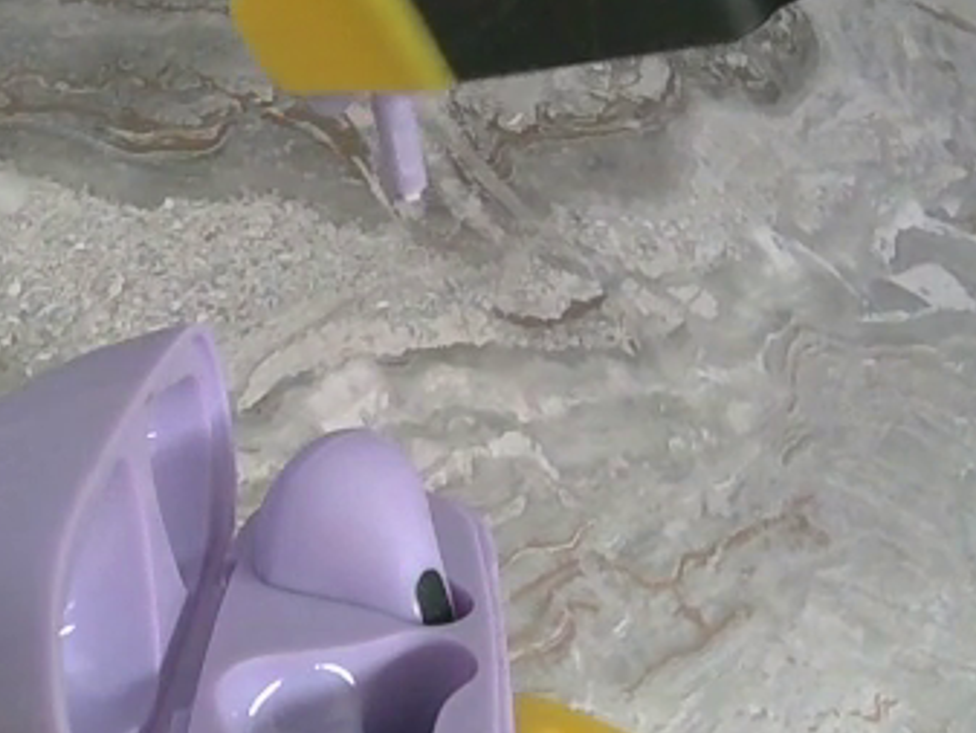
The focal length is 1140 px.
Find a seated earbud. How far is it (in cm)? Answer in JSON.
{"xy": [343, 531], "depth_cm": 7.9}
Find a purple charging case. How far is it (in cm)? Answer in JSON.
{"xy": [105, 647], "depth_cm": 6.8}
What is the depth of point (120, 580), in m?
0.07
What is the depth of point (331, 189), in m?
0.30
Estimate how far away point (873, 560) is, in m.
0.30
